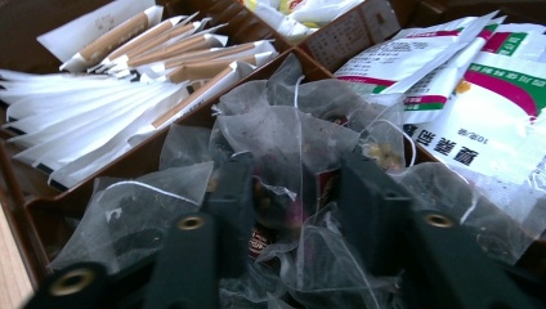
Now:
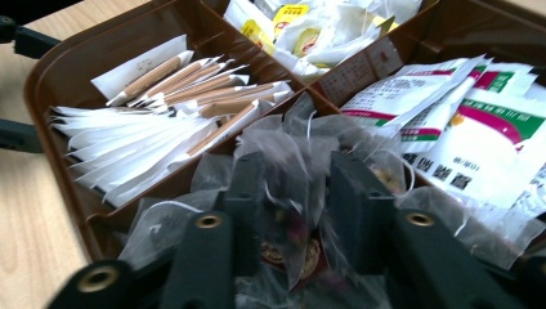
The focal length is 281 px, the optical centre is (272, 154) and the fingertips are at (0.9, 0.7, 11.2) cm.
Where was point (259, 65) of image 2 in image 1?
[240, 25]
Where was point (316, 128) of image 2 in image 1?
[304, 95]
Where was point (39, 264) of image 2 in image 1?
out of view
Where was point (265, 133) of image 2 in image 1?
[247, 102]
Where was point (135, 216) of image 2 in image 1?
[90, 199]
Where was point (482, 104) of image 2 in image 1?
[491, 69]
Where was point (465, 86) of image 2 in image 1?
[473, 49]
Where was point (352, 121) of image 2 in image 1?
[345, 87]
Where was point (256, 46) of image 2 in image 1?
[237, 3]
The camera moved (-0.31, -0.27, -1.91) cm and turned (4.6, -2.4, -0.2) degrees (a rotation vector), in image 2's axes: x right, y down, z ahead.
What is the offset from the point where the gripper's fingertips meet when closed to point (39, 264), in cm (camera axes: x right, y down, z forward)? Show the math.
Same point in image 1: out of view, so can't triangulate
Depth by eye ≈ 16.7 cm
Right of the camera ≈ -14.0 cm
Down from the camera ≈ 6.6 cm
From the fingertips = (right, down, depth) − fingertips = (-14.0, 6.6, 16.7) − (0.9, 0.7, 11.2) = (-14.9, 5.9, 5.5) cm
Would closing now pinch that exact spot? no
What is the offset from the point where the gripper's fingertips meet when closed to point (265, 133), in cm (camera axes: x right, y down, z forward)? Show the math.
Same point in image 1: (247, 102)
Lens distortion: small
With the camera's turn undone = (247, 102) rotated by (-4.6, 2.4, 0.2) degrees = (259, 125)
Disparity in y = 125 − 133 = -8 px, too small to triangulate
Depth by eye ≈ 11.8 cm
Right of the camera = (x − centre x) × depth / focal length = (265 − 272) × 11.8 / 281 = -0.3 cm
Down from the camera = (y − centre y) × depth / focal length = (133 − 154) × 11.8 / 281 = -0.9 cm
From the fingertips = (right, down, depth) − fingertips = (-0.3, -0.9, 11.8) − (0.9, 0.7, 11.2) = (-1.2, -1.6, 0.6) cm
Would closing now pinch that exact spot? maybe
